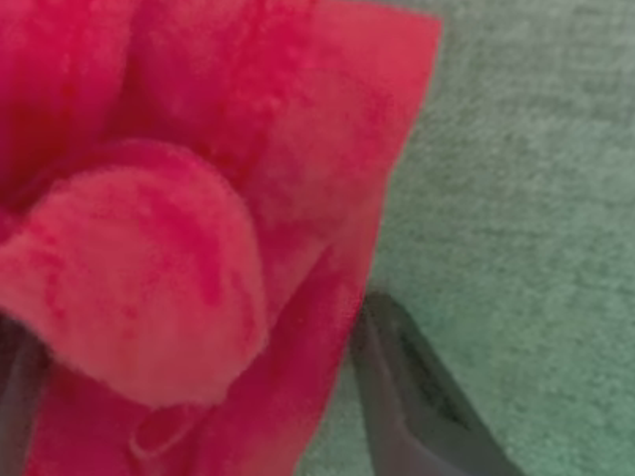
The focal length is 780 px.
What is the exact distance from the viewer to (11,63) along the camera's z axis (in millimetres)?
76

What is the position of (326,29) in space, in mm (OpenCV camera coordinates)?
(1, -21, 77)

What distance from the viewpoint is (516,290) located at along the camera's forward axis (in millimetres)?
90

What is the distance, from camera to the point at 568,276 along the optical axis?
8.9 centimetres

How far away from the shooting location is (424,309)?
0.09 m

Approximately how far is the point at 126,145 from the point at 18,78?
0.01m

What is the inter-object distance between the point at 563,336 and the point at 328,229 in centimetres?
2.9

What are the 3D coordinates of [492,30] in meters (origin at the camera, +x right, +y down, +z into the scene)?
(0.018, -0.021, 0.082)

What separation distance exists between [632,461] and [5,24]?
0.08 m

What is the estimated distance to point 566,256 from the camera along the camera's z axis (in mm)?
89

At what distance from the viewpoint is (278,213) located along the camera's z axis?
0.08 m

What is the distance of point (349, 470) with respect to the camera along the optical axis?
101 mm

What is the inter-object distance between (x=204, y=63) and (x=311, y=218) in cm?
2.0

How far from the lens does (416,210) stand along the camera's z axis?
0.09 metres

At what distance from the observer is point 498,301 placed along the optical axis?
0.299 feet

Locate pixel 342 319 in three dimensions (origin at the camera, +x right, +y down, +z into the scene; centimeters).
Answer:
(0.3, 0.9, 9.1)
